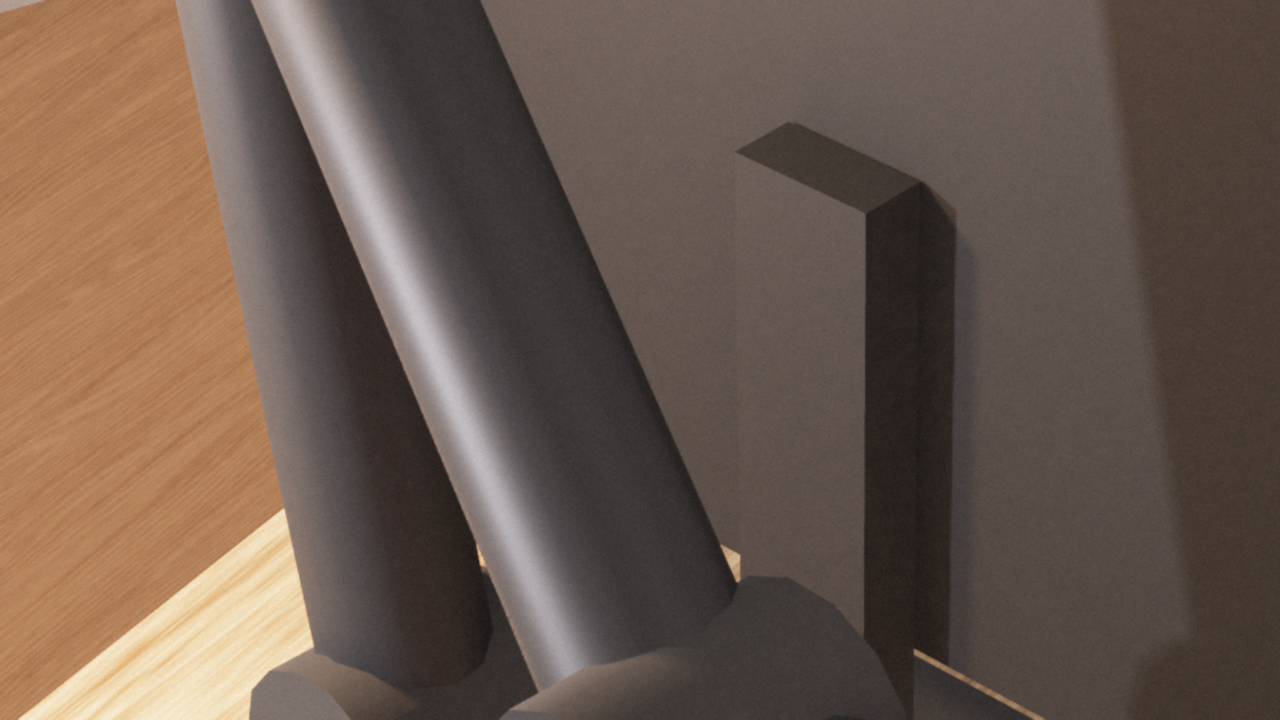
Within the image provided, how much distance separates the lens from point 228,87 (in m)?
1.28

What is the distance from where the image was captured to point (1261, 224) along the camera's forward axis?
4.514ft

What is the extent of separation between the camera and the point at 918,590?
1559mm

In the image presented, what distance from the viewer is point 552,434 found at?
110.3 cm

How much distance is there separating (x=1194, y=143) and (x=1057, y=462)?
0.14 metres

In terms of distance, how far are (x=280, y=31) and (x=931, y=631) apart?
0.47 metres

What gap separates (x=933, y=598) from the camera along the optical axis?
1555mm

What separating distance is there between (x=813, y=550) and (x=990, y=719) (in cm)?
16.8

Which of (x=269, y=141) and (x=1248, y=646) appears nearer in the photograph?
(x=269, y=141)

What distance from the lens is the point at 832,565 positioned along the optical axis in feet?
5.06

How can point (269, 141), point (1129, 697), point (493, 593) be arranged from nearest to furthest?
1. point (269, 141)
2. point (493, 593)
3. point (1129, 697)

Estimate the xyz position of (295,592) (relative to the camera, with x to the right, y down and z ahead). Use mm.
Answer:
(-128, 87, 1775)

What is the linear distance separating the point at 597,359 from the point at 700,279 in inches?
18.04

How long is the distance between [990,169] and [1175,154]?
7.8cm

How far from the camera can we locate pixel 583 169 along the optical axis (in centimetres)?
159.2

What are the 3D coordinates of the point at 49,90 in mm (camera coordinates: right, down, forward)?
(-469, -214, 3785)

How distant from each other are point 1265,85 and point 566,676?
1.186 feet

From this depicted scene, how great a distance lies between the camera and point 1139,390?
1.44 metres

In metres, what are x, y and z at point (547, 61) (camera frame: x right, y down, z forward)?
(-0.031, -0.099, 1.582)

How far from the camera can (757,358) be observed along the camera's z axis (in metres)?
1.52

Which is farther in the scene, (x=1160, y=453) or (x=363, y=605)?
(x=1160, y=453)

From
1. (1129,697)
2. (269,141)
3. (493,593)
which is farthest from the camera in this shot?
(1129,697)
